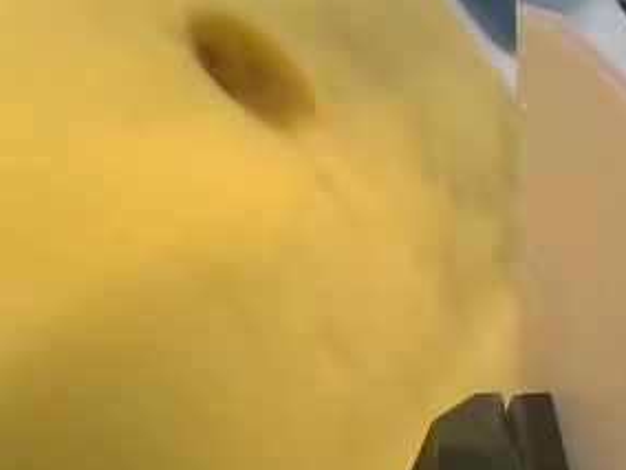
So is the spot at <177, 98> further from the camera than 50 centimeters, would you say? no
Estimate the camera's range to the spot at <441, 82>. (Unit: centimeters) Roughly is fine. 34 centimeters
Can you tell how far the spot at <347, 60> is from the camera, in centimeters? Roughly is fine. 30 centimeters
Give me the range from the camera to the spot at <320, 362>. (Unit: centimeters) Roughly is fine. 21 centimeters
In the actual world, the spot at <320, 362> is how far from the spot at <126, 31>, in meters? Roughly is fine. 0.10 meters
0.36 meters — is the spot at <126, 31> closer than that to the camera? yes
